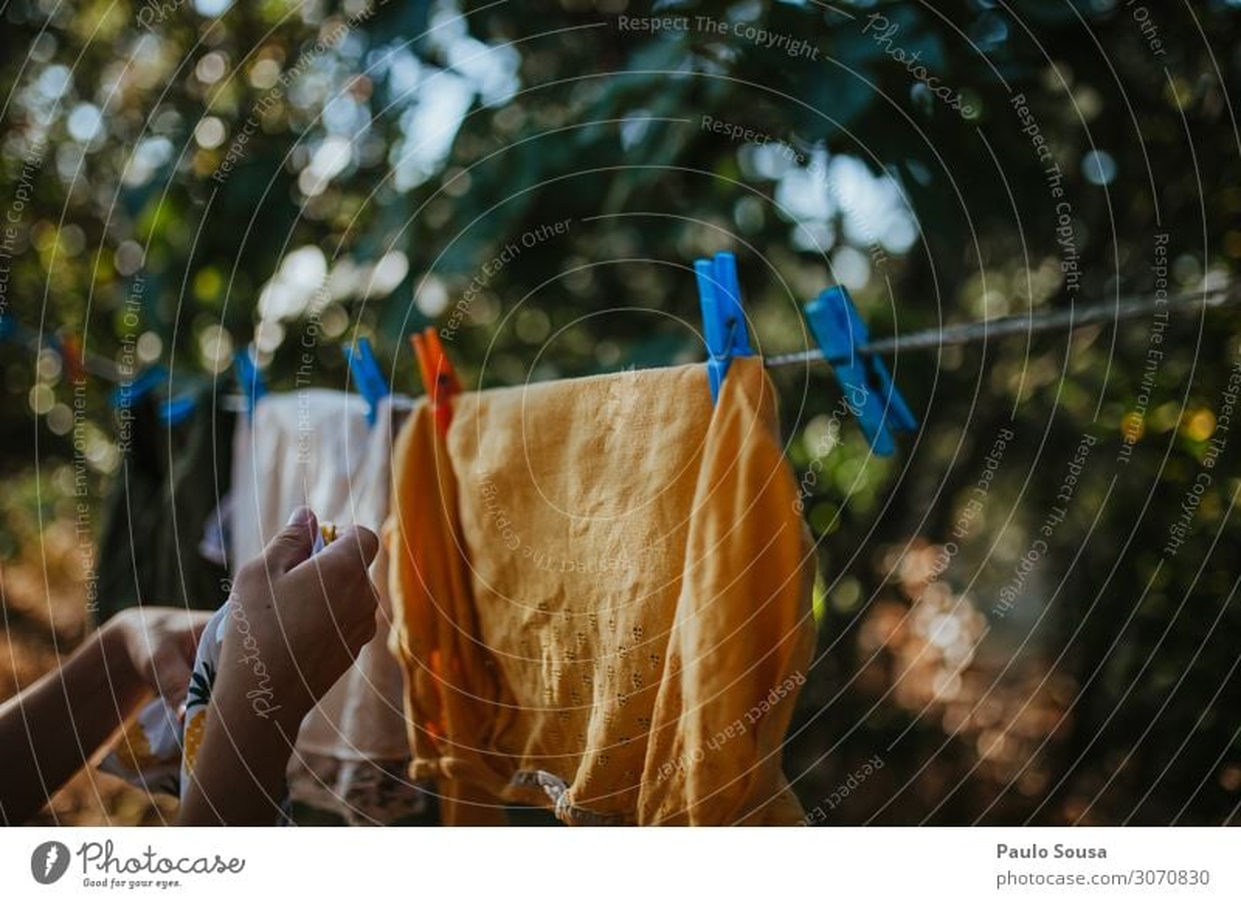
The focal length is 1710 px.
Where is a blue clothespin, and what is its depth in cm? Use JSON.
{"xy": [858, 370], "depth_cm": 87.1}
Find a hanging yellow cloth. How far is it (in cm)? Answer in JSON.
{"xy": [601, 601], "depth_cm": 90.0}
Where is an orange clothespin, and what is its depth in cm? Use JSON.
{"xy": [436, 376], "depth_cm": 98.4}
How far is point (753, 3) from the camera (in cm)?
116.2
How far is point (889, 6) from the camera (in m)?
1.096
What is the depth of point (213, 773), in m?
0.872
